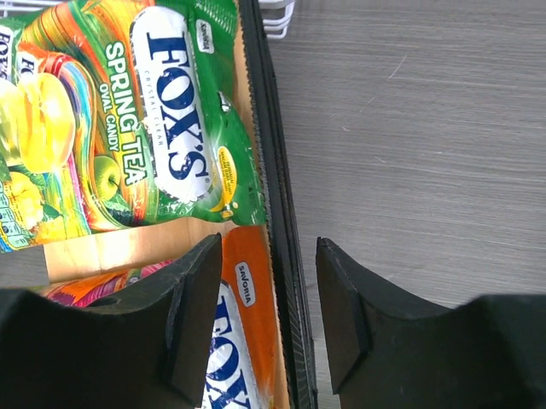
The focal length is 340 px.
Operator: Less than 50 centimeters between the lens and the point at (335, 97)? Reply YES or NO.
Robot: YES
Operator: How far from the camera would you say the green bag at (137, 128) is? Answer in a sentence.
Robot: It's roughly 17.1 centimeters from the lens.
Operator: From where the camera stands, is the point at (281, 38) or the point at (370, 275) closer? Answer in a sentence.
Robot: It looks like the point at (370, 275) is nearer.
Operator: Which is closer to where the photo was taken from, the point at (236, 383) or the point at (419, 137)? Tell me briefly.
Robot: The point at (236, 383), by the look of it.
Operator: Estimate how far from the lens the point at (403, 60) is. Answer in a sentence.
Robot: The camera is 33.2 centimeters from the point at (403, 60).
